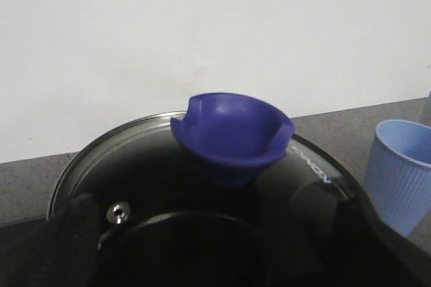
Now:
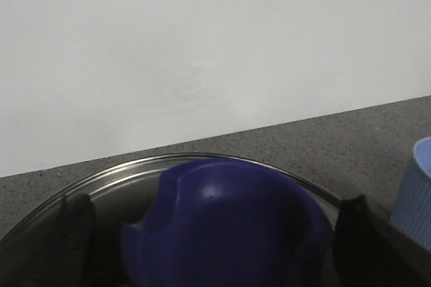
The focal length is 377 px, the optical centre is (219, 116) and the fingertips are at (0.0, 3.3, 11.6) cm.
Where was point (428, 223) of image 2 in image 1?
[388, 187]
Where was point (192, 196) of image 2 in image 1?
[209, 112]
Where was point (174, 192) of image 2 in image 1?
[198, 108]
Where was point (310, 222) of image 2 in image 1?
[281, 123]
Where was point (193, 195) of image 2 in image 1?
[210, 111]
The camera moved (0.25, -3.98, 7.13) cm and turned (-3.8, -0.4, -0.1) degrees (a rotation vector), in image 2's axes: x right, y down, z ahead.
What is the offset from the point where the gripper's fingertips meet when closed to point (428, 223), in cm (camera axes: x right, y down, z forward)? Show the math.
Same point in image 1: (388, 187)
Lens distortion: small
Without the rotation = (388, 187) rotated by (3.8, 0.4, 0.1) degrees = (389, 162)
Shift in y = 162 - 223 = -61 px
Pixels from centre = 162 - 116 = 46 px
Depth = (focal length × move down - pixels from centre × move ahead) / shift = (377 × (-3.98) - 46 × 7.13) / (-61) = (-1500.46 - 327.98) / (-61) = -1828.44 / (-61) = 30.0 cm
Right of the camera ≈ 16.4 cm
Down from the camera ≈ 8.5 cm
From the fingertips = (right, down, depth) - fingertips = (16.4, 8.5, 30.0) - (0.0, 3.3, 11.6) = (16.4, 5.2, 18.4) cm
Between the fingers? no
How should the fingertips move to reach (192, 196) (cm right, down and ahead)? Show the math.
Same point in image 1: (209, 112)
Lens distortion: small
Without the rotation = (209, 112) rotated by (3.8, 0.4, 0.1) degrees = (212, 87)
Shift in y = 87 - 196 = -109 px
Pixels from centre = 87 - 116 = -29 px
Depth = (focal length × move down - pixels from centre × move ahead) / shift = (377 × (-3.98) - (-29) × 7.13) / (-109) = (-1500.46 - (-206.77)) / (-109) = -1293.69 / (-109) = 11.9 cm
Right of the camera = (x - centre x) × depth / focal length = (192 - 219) × 11.9 / 377 = -0.9 cm
Down from the camera = (y - centre y) × depth / focal length = (196 - 116) × 11.9 / 377 = 2.5 cm
From the fingertips = (right, down, depth) - fingertips = (-0.9, 2.5, 11.9) - (0.0, 3.3, 11.6) = (-0.9, -0.8, 0.3) cm
Between the fingers? yes
